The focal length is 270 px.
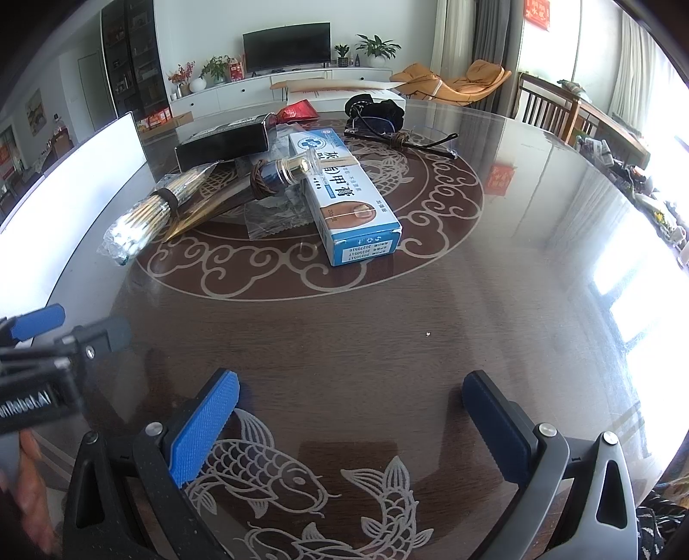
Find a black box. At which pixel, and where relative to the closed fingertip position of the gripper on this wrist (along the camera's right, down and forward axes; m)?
[224, 142], offset (-0.123, -0.188, 0.081)

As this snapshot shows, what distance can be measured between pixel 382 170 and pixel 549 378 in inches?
8.59

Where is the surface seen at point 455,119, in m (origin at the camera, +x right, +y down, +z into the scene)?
(0.198, -0.324, 0.380)

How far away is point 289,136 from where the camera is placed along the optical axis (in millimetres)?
197

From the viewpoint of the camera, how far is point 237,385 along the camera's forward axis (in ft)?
0.355

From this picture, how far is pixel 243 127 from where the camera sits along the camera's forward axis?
0.202m

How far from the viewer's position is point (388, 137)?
0.878ft

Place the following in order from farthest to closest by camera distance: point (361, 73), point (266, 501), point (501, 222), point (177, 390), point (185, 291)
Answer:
point (361, 73) → point (501, 222) → point (185, 291) → point (177, 390) → point (266, 501)

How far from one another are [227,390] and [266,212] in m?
0.124

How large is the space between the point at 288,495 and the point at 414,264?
14.1cm

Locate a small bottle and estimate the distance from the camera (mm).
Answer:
[284, 170], 152 mm

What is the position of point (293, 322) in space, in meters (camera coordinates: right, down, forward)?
(-0.028, 0.014, 0.134)

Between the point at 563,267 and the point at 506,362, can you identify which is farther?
the point at 563,267

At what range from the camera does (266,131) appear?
0.698ft

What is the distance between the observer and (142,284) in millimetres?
151

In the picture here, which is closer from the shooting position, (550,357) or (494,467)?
(494,467)

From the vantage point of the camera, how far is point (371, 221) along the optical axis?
145 millimetres

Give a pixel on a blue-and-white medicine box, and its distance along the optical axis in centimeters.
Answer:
(349,198), 15.4 centimeters

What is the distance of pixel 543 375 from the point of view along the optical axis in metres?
0.112

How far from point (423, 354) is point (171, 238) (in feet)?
0.658

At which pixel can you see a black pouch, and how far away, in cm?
(375,112), 28.4 cm

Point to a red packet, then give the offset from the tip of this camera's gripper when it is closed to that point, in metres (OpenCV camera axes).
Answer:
[297,113], offset (-0.076, -0.308, 0.194)
